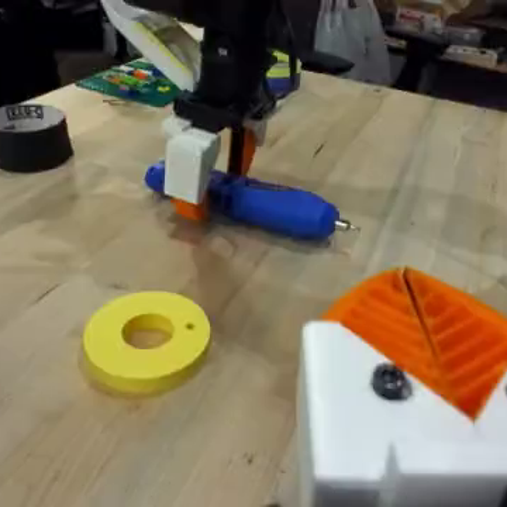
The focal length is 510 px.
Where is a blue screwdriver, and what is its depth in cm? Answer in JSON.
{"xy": [285, 210], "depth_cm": 48.6}
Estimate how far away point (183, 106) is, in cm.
43.9
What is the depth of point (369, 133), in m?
0.755
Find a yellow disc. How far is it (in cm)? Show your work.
Pixel: (131, 371)
Endpoints: (83, 342), (207, 342)
Span in the image = 207 - 83 = 124 px
True span ~ 8.5 cm
Distance = focal length * true span / span in the image = 510 * 8.5 / 124 = 35.0 cm
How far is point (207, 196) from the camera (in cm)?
50.9
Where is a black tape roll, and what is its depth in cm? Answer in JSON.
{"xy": [27, 135], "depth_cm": 54.6}
